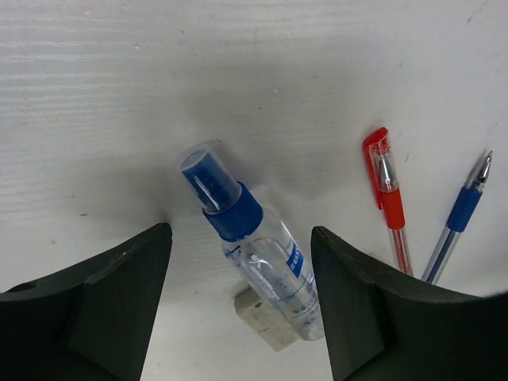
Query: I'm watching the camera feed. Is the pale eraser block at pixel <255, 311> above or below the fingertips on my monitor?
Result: below
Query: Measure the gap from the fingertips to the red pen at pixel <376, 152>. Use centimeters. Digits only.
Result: 7.9
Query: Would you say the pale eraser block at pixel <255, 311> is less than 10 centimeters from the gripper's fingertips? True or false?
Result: true
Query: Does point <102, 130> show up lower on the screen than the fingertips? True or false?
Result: false
